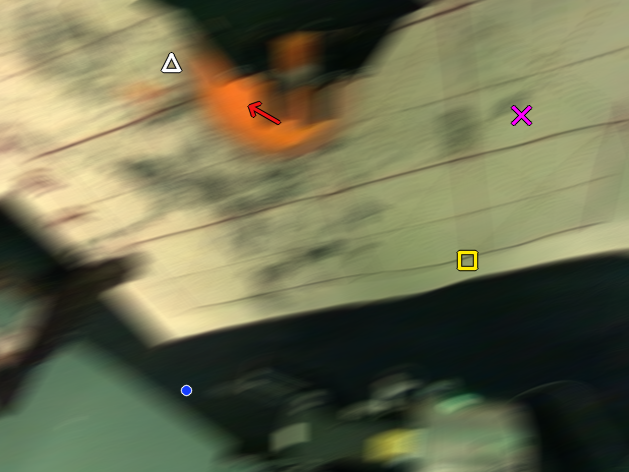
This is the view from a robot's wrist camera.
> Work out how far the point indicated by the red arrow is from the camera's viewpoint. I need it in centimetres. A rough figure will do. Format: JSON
{"value_cm": 23}
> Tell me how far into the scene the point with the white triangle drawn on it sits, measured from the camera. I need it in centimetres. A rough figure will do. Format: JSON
{"value_cm": 23}
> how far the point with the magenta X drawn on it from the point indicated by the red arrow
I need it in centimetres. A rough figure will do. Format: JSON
{"value_cm": 18}
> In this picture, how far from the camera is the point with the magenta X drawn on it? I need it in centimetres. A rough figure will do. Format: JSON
{"value_cm": 25}
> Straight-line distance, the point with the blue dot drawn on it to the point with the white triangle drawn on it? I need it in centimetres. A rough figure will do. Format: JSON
{"value_cm": 45}
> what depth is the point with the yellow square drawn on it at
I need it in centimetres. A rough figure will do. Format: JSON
{"value_cm": 34}
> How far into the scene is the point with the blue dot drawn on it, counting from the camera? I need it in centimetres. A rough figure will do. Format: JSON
{"value_cm": 53}
